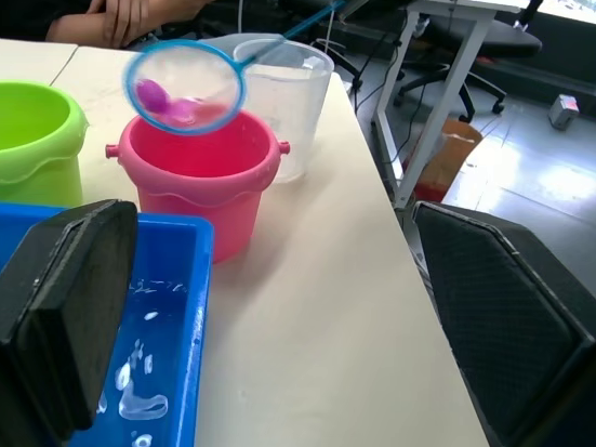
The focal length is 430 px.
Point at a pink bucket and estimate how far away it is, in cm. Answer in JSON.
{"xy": [222, 185], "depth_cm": 26.2}
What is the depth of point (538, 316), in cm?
6.1
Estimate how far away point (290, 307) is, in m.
0.310
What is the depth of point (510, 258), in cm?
6.7
